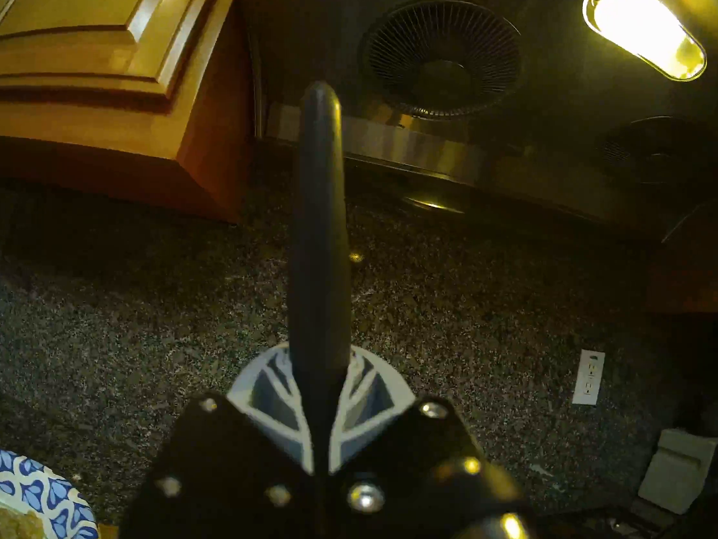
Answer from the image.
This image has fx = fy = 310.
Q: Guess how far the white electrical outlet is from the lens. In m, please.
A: About 0.559 m from the camera.
